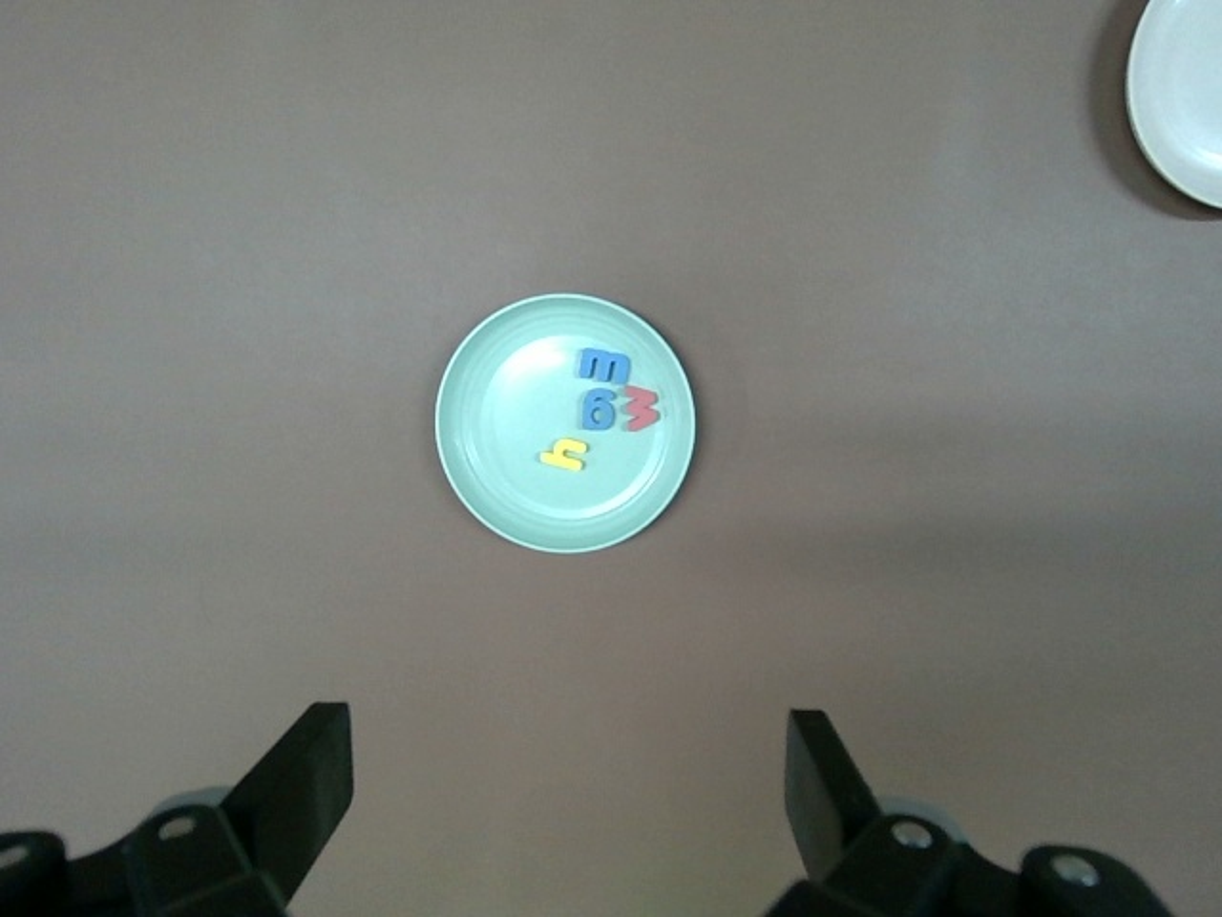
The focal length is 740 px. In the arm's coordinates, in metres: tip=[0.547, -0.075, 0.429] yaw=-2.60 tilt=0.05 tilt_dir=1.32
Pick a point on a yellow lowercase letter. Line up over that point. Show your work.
Yellow lowercase letter: at (568, 457)
Spot straight below the gripper: (625, 476)
Gap right in the picture ≈ -0.045 m
Gap up in the picture ≈ 0.017 m
Picture right, in the arm's axes = (cos(yaw), sin(yaw)) = (cos(-2.60), sin(-2.60)) = (-0.857, -0.516)
Picture up, in the arm's axes = (-sin(yaw), cos(yaw)) = (0.516, -0.857)
Move = gap right × picture right + gap up × picture up = -0.045 × (-0.857, -0.516) + 0.017 × (0.516, -0.857) = (0.047, 0.009) m
Goal = tip + move = (0.547, -0.075) + (0.047, 0.009) = (0.594, -0.066) m
Distance to move = √(0.047² + 0.009²) = 0.048 m
Lined up before moving (within 0.02 m)? 0.048 ≥ 0.02, so no
